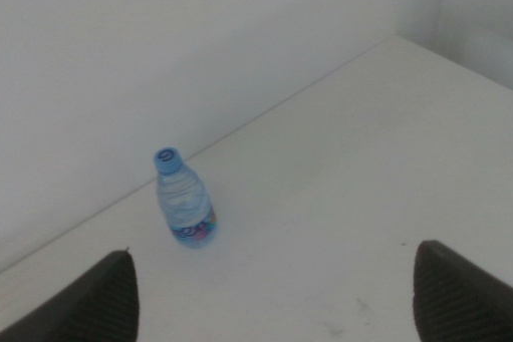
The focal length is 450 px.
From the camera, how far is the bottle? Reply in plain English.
The estimated depth of the bottle from the camera is 56 centimeters.

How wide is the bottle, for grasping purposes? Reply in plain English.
To grasp the bottle, the gripper must open about 6 centimeters.

